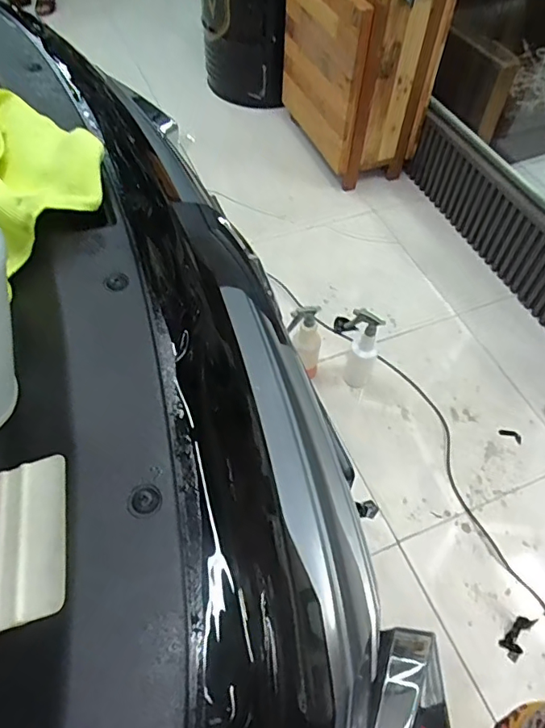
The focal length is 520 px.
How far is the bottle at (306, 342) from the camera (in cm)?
153.1
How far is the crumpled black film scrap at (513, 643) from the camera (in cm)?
123.4
